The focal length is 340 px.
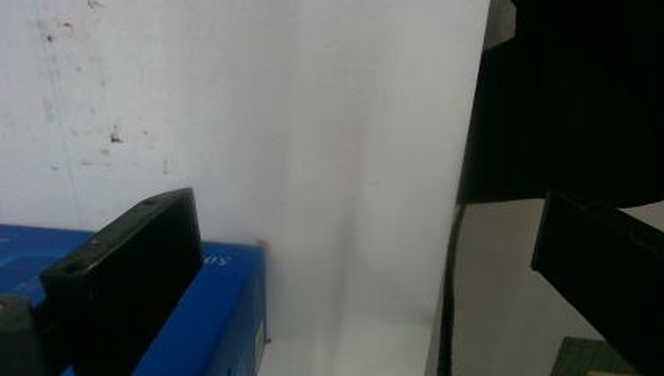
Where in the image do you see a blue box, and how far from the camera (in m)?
(212, 314), 0.193 m

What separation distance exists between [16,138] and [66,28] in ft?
0.31

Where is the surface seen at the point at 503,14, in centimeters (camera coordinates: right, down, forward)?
(35.8, -36.4, 70.7)

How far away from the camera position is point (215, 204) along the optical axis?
0.27m

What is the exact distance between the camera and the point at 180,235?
0.287ft

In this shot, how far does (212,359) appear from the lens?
168 millimetres

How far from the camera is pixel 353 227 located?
26.6 cm

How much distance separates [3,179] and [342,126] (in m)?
0.27

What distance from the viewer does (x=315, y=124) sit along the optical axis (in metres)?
0.24

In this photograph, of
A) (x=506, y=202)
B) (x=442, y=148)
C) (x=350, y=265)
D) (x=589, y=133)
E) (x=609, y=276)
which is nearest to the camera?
(x=609, y=276)

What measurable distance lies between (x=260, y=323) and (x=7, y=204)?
0.23m

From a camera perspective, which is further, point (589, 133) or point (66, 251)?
point (589, 133)

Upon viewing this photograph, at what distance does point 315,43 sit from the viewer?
0.23m

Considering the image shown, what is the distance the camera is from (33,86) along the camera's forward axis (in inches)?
9.55

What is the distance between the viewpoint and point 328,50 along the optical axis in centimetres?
22.9

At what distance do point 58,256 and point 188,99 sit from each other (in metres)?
0.14

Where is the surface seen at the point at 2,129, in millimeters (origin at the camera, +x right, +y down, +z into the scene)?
(-247, -44, 253)

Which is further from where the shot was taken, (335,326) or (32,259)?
(335,326)
